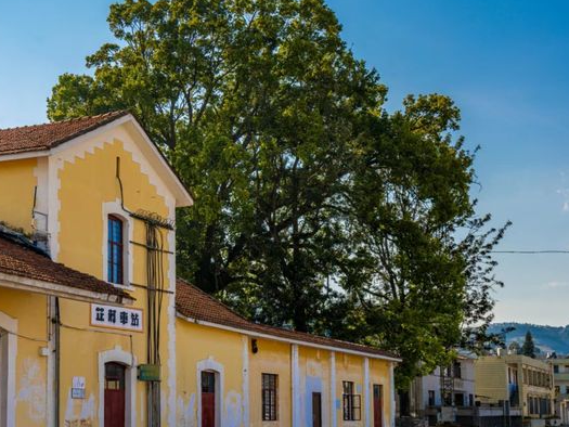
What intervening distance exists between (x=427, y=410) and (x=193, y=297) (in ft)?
139

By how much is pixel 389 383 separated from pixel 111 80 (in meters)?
14.4

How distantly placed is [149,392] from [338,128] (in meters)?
15.8

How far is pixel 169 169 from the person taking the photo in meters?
20.6

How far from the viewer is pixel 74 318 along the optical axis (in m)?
17.1

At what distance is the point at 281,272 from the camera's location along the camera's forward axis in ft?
113

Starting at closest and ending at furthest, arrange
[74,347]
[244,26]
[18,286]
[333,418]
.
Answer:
[18,286] < [74,347] < [333,418] < [244,26]

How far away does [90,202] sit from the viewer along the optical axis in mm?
18123

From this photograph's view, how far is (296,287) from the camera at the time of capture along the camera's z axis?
34.8m

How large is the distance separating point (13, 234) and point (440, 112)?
24.4 meters

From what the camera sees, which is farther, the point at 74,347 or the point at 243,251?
the point at 243,251

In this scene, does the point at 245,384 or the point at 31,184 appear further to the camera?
the point at 245,384

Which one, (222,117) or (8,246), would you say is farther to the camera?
(222,117)

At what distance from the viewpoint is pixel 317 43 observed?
34.5m

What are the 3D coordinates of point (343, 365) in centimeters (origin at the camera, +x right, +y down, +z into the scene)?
(179, 465, 2964)

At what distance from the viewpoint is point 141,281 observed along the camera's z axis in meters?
19.6

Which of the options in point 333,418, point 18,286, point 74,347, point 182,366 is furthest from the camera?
point 333,418

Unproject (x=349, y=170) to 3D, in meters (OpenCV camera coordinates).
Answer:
(2.28, -1.50, 33.96)

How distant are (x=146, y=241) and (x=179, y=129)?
14.6 m

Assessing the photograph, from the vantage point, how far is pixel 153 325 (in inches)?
777

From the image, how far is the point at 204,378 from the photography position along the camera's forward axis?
73.5 ft

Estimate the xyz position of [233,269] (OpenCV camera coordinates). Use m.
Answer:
(-1.84, 2.02, 34.95)

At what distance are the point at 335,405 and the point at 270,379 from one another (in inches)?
163
